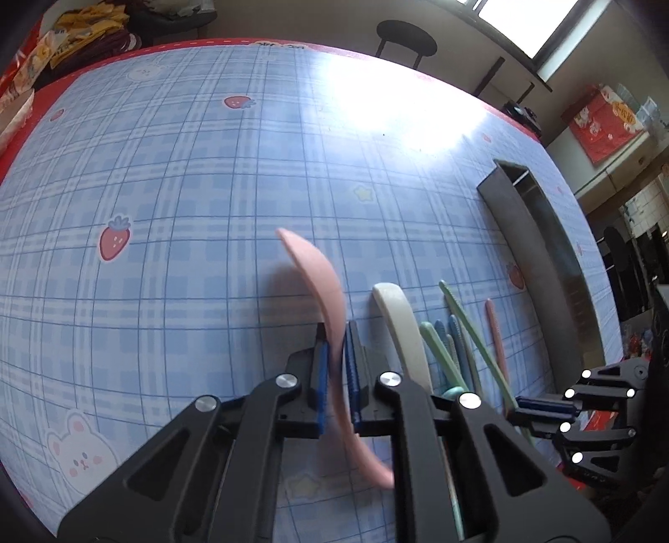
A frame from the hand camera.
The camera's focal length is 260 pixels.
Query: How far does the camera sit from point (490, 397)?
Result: 14.6 cm
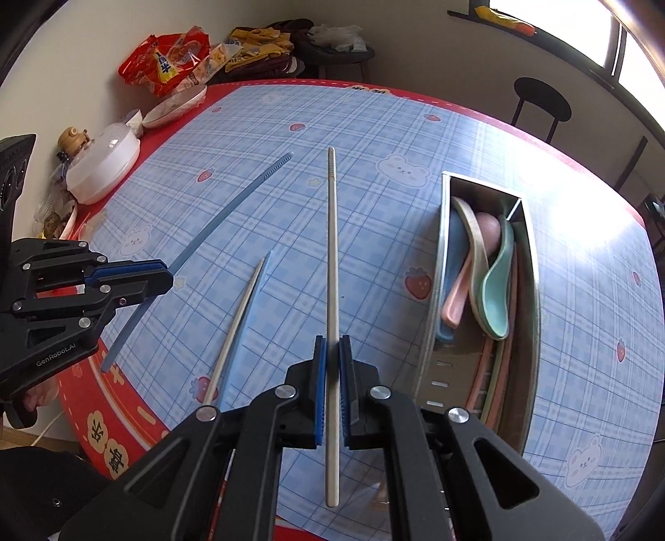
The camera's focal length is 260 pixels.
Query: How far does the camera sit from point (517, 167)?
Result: 28.0 cm
